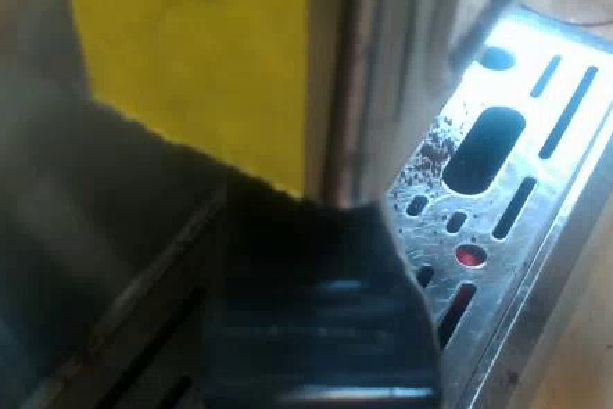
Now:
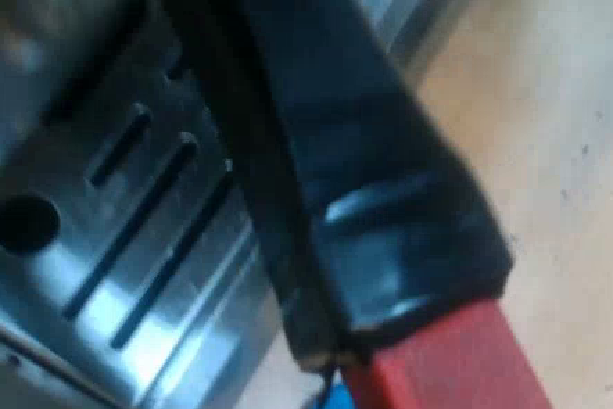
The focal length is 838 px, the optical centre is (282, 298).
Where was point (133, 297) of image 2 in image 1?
out of view
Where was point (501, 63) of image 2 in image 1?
out of view
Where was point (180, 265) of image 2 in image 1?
out of view
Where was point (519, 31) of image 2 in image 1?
out of view
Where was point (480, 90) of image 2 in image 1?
out of view
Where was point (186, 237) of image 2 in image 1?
out of view
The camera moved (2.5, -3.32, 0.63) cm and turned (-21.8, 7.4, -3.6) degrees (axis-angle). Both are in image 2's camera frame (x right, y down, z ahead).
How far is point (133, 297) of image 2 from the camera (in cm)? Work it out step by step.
Match in image 1: out of view, so can't triangulate
Depth by eye ~ 24.2 cm
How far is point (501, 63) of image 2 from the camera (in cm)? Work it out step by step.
Match in image 1: out of view, so can't triangulate
Depth by eye ~ 35.1 cm
